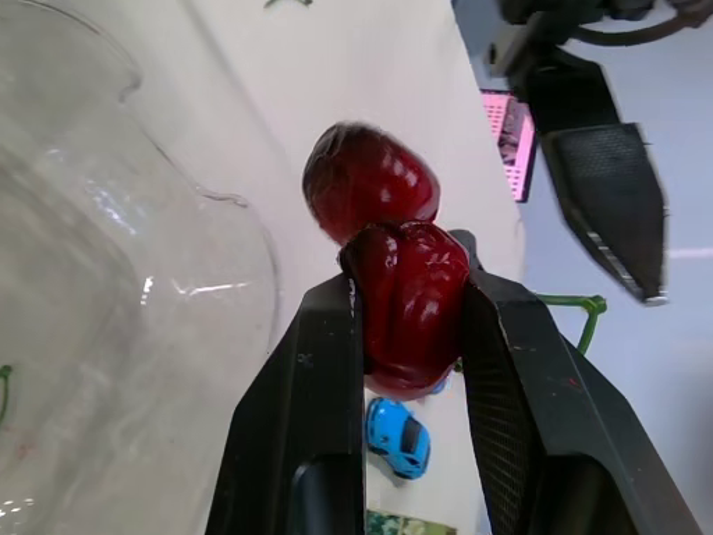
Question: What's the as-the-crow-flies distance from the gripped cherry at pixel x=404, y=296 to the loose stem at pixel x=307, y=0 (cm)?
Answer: 34.7 centimeters.

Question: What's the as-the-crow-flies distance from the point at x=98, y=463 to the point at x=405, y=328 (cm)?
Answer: 19.7 centimeters.

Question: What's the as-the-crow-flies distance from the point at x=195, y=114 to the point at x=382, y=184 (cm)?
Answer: 21.5 centimeters.

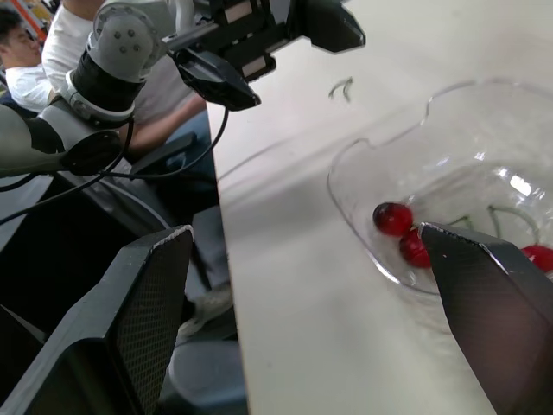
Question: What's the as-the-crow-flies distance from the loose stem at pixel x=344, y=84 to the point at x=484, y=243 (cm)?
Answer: 42.1 centimeters.

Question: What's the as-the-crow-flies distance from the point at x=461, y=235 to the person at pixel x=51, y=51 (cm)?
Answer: 110.4 centimeters.

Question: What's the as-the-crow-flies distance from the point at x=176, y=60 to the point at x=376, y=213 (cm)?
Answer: 18.9 centimeters.

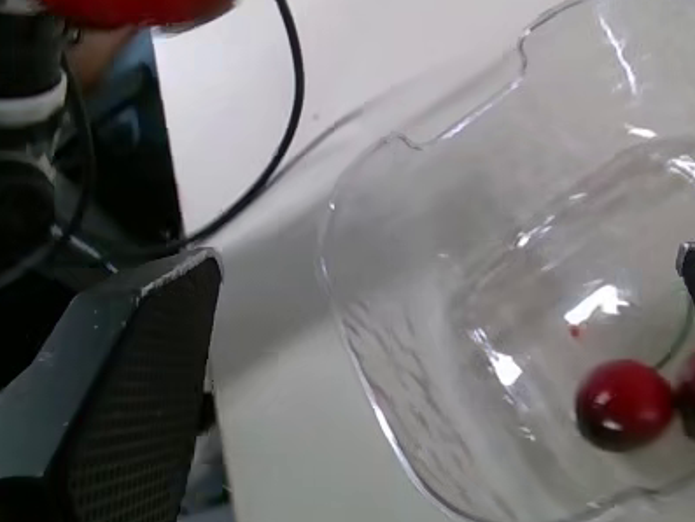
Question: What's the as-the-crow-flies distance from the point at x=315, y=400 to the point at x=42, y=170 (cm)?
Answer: 17.3 centimeters.

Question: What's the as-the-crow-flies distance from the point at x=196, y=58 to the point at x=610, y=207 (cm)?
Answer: 35.2 centimeters.

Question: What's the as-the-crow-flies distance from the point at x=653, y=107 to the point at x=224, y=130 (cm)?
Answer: 27.3 centimeters.

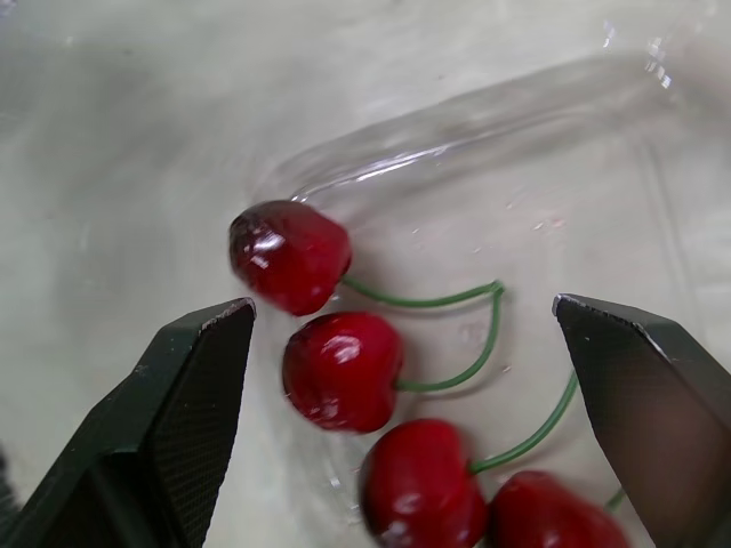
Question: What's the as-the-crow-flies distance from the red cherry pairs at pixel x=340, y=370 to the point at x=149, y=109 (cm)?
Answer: 10.8 centimeters.

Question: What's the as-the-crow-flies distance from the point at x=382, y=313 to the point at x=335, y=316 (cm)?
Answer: 1.6 centimeters.

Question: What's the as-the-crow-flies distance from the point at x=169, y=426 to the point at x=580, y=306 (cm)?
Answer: 7.8 centimeters.

